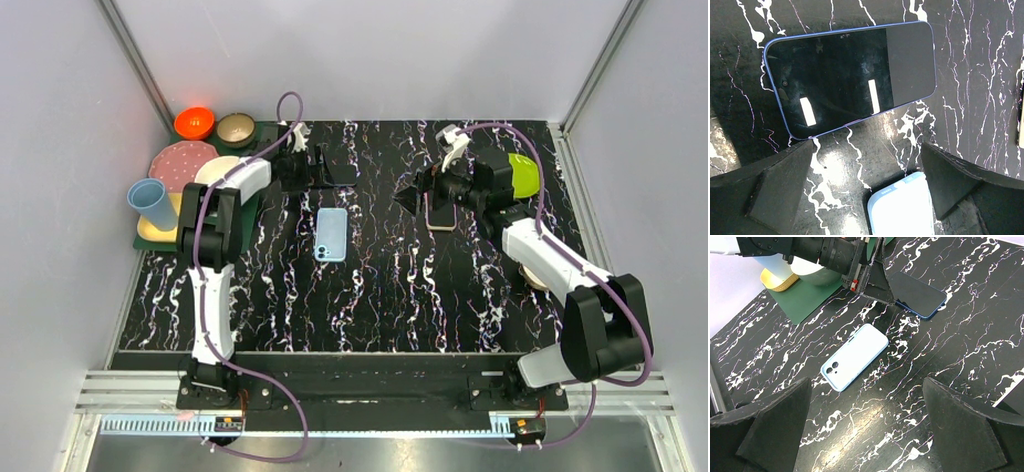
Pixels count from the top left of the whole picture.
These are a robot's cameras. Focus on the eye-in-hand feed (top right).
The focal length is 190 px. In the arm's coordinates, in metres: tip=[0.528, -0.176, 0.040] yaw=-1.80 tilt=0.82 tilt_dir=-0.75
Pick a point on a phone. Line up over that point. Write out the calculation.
Phone: at (852, 78)
Where the gripper would land: (852, 136)
Offset right in the image: about -0.005 m
Offset up in the image: about 0.050 m
Image right, in the arm's axes = (cos(yaw), sin(yaw)) = (cos(-1.80), sin(-1.80)) = (-0.227, -0.974)
Image up, in the arm's axes = (-sin(yaw), cos(yaw)) = (0.974, -0.227)
Move = offset right * image right + offset up * image up = -0.005 * (-0.227, -0.974) + 0.050 * (0.974, -0.227) = (0.050, -0.006) m
New position = tip + move = (0.528, -0.176) + (0.050, -0.006) = (0.578, -0.182) m
Length of the move = sqrt(0.050^2 + (-0.006)^2) = 0.050 m
Already lined up (within 0.02 m)? 0.050 >= 0.02, so no
